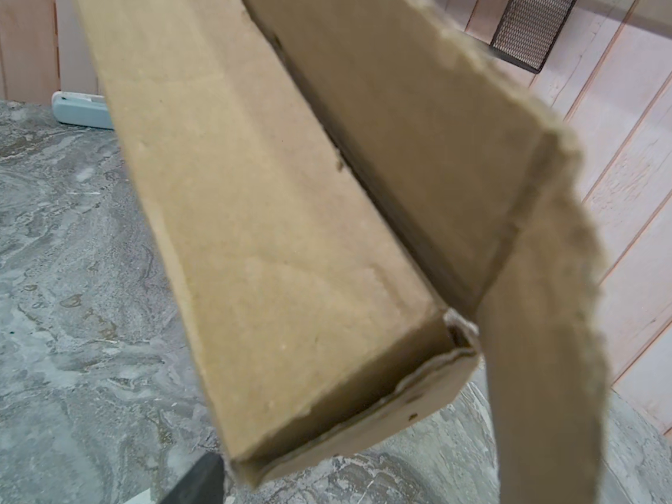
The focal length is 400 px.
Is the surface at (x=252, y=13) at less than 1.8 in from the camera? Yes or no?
no
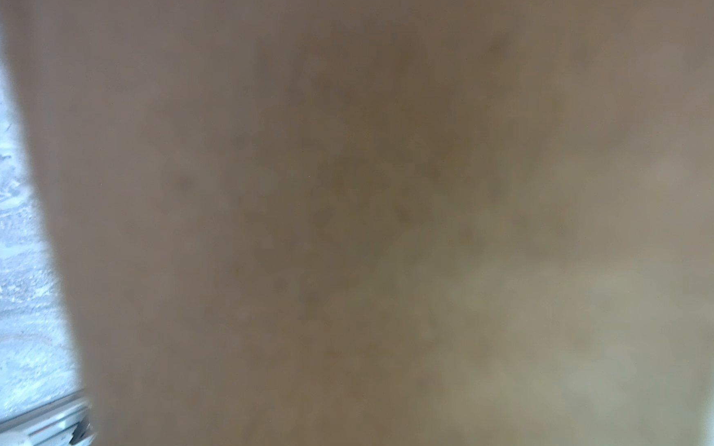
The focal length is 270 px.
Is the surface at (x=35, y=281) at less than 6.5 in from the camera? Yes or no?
no
